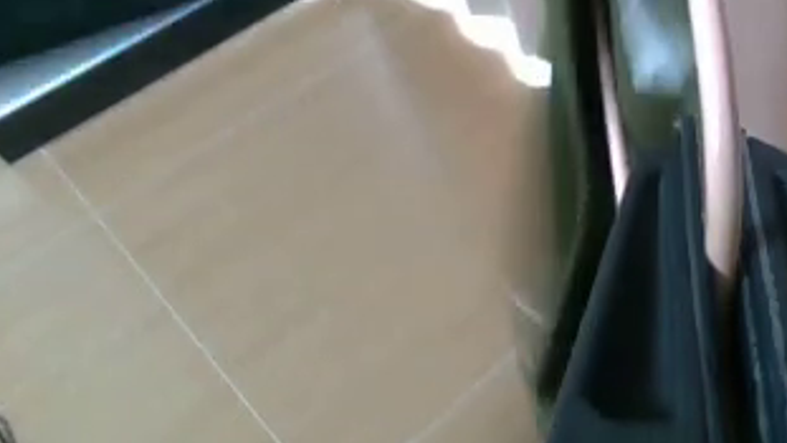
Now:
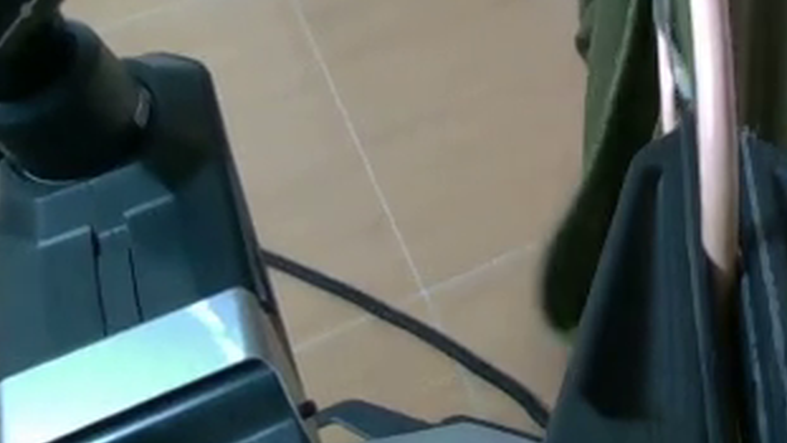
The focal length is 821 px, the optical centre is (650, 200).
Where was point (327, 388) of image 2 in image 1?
out of view
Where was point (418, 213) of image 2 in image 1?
[308, 426]
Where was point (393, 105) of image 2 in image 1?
[251, 317]
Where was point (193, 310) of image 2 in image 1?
out of view
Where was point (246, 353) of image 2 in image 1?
out of view
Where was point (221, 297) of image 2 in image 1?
out of view
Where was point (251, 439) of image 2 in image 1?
out of view
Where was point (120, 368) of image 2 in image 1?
out of view
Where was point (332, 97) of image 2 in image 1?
[182, 329]
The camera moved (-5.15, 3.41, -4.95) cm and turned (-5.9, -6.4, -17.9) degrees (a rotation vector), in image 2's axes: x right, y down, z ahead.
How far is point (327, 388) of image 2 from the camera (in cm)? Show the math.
Same point in image 1: out of view, so can't triangulate
Depth ≈ 114.2 cm
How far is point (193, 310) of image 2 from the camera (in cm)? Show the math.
Same point in image 1: out of view, so can't triangulate
Depth ≈ 46.4 cm
